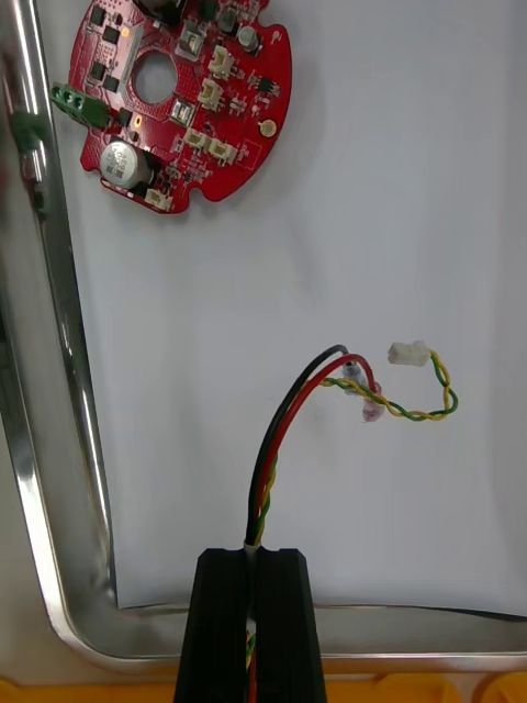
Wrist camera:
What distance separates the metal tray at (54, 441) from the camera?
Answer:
19.1 centimetres
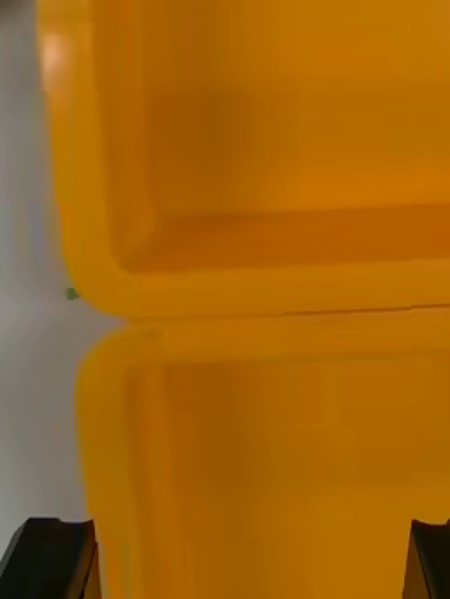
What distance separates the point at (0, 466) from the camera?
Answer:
31.1 centimetres
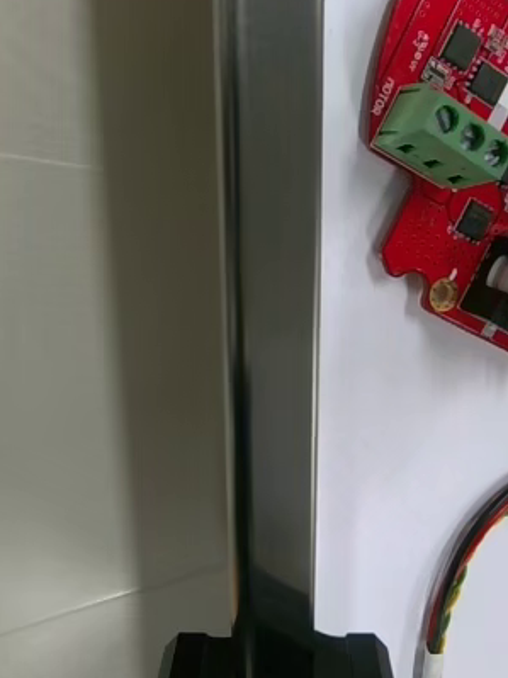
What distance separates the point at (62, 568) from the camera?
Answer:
10.7 centimetres
